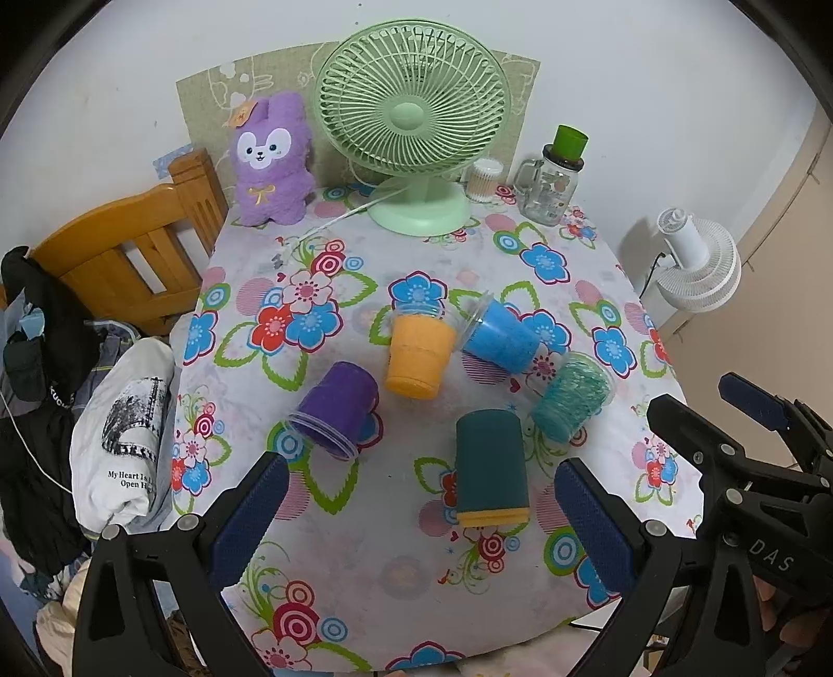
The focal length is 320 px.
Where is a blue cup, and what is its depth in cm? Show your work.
Position in the image: (495, 337)
Edges: (489, 361), (513, 314)
Span in pixels = √((513 − 489)² + (361 − 314)²) = 53 px
Actual span ≈ 5.8 cm
Depth = focal length × actual span ÷ span in pixels = 320 × 5.8 ÷ 53 = 35.0 cm
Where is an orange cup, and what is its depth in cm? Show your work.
Position in the image: (423, 339)
Edges: (390, 347), (450, 356)
Span in pixels = √((450 − 390)² + (356 − 347)²) = 61 px
Actual span ≈ 6.0 cm
Depth = focal length × actual span ÷ span in pixels = 320 × 6.0 ÷ 61 = 31.5 cm
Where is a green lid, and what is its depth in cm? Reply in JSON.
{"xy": [571, 142], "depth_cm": 36.9}
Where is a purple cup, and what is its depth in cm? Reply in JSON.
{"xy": [333, 410], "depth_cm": 26.8}
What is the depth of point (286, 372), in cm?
34.7
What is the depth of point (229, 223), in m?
0.463
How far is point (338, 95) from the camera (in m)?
0.240
